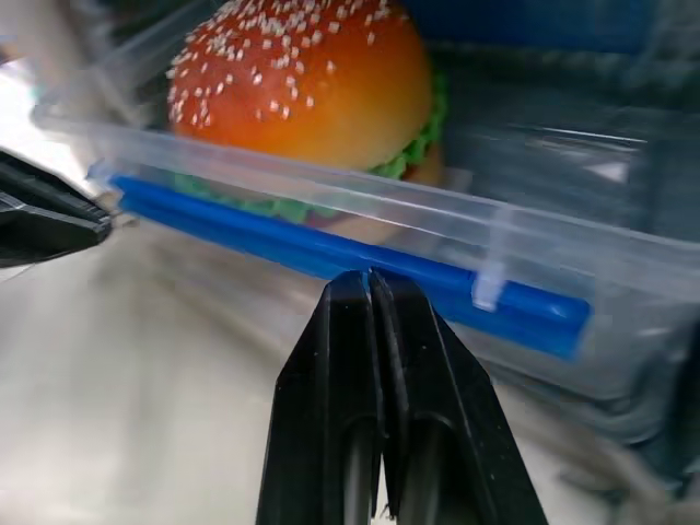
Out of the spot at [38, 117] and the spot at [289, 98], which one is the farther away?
spot at [38, 117]
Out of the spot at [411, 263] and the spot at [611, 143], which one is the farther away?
spot at [611, 143]
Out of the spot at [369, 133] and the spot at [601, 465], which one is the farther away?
spot at [369, 133]
